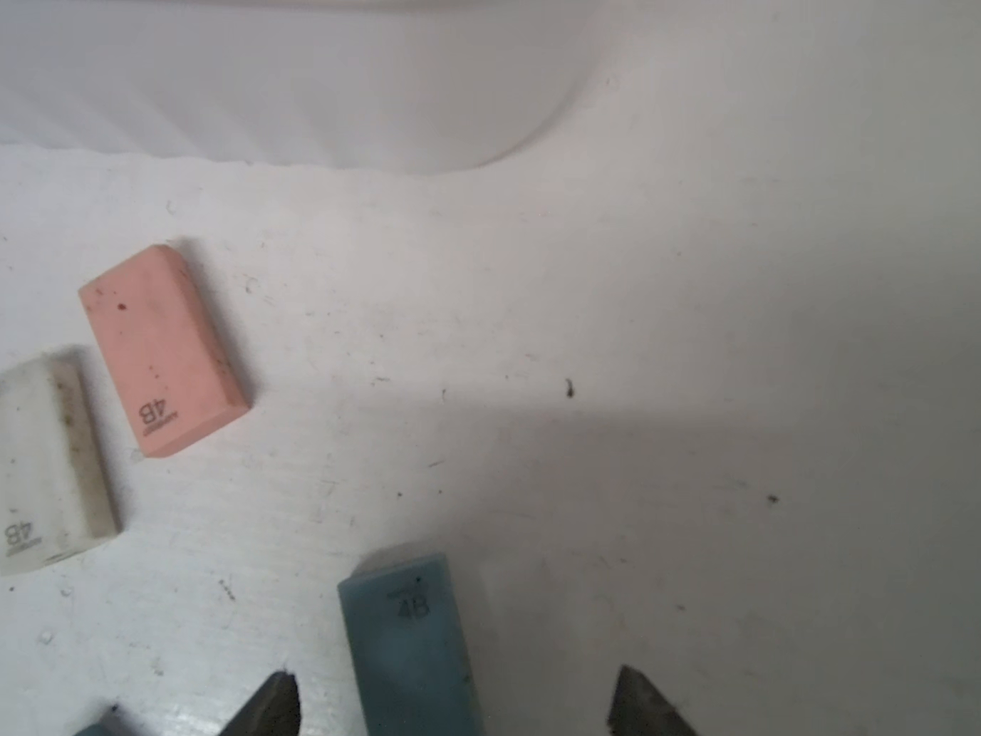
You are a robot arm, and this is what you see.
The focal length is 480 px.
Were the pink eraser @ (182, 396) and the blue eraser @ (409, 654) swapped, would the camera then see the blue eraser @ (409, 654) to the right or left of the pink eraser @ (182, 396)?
Left.
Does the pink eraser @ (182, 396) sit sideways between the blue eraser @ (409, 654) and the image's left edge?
Yes.
